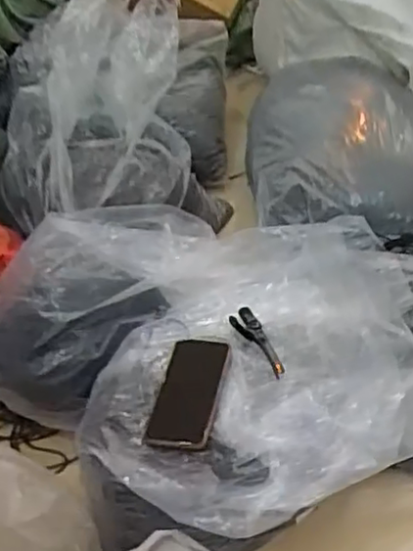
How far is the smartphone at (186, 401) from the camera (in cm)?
80.4
